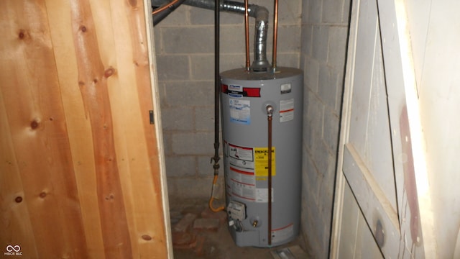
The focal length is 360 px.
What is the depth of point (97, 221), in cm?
189.6
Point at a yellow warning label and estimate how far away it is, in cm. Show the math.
Pixel: (263, 161)
Opposite edges: (261, 147), (265, 175)
Apparent size = sqrt((265 - 261)^2 + (175 - 147)^2) = 28 px
Actual size: about 19.5 cm
Distance = focal length * actual size / apparent size = 360 * 19.5 / 28 = 250.7 cm
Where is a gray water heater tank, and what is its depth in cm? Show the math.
Pixel: (255, 153)
Opposite edges: (261, 73), (262, 247)
Apparent size = sqrt((262 - 261)^2 + (247 - 73)^2) = 174 px
Actual size: about 121.4 cm
Distance = focal length * actual size / apparent size = 360 * 121.4 / 174 = 251.2 cm
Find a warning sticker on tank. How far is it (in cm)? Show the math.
Pixel: (242, 183)
Opposite edges: (231, 166), (253, 200)
Apparent size = sqrt((253 - 231)^2 + (200 - 166)^2) = 40 px
Actual size: about 29.1 cm
Distance = focal length * actual size / apparent size = 360 * 29.1 / 40 = 261.9 cm
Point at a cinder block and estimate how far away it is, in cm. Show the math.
Pixel: (188, 39)
Opposite edges: (163, 41), (213, 37)
Apparent size = sqrt((213 - 163)^2 + (41 - 37)^2) = 50 px
Actual size: about 40.2 cm
Distance = focal length * actual size / apparent size = 360 * 40.2 / 50 = 289.4 cm
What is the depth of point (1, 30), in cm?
164.7
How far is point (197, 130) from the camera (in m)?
3.142
